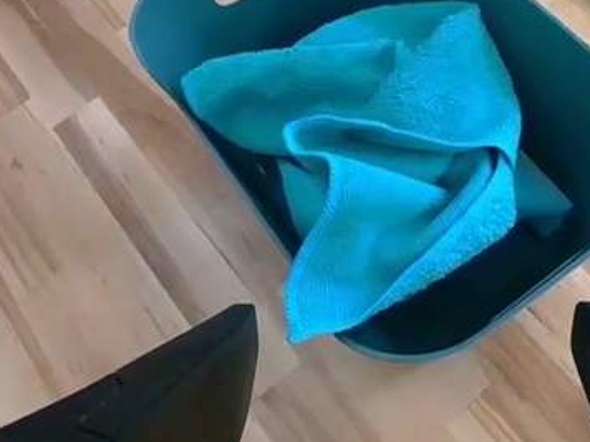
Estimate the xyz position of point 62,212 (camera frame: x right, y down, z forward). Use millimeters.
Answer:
(-172, -6, 433)

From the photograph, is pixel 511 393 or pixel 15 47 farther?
pixel 15 47

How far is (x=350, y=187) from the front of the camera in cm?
21.3

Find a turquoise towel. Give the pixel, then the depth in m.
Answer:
(395, 153), 0.254 m

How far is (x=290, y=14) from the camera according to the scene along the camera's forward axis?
38.9 cm

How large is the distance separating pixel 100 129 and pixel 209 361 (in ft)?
1.341

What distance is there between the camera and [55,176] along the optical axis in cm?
44.8

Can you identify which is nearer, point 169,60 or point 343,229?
point 343,229

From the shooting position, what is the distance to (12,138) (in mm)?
472

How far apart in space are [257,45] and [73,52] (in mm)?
190

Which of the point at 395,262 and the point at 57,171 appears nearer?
the point at 395,262

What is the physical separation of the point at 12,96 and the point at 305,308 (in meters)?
0.385

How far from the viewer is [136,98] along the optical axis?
46.2 cm

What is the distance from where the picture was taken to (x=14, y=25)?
52.3cm

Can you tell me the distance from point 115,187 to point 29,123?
0.106 meters

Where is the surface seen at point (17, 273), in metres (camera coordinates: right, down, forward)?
(-0.198, 0.039, 0.421)

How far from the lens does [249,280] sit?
1.242ft

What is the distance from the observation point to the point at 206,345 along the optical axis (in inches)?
3.44
